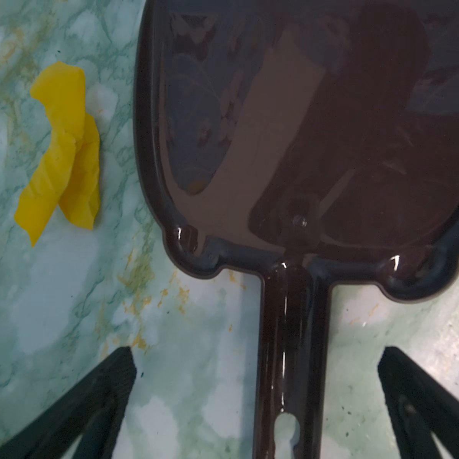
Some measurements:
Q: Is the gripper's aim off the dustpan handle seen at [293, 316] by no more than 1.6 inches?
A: yep
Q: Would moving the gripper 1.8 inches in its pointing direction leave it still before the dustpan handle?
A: nope
